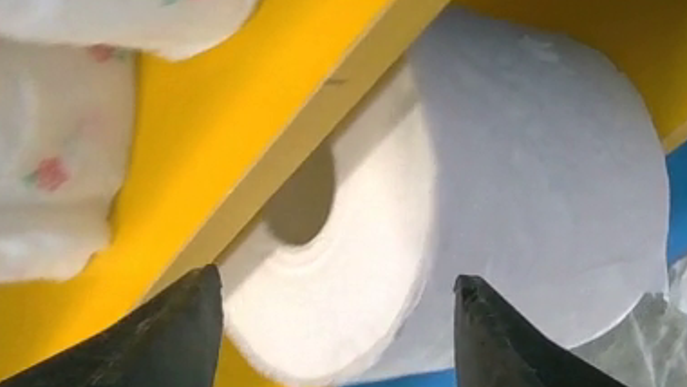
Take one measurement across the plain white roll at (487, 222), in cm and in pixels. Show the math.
Real span ≈ 12.0 cm
Edges: (338, 386), (622, 74)
Span in the image = √((622 − 338)² + (386 − 74)²) = 422 px
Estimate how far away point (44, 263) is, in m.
0.22
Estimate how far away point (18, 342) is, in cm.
28.5
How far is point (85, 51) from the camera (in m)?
0.21
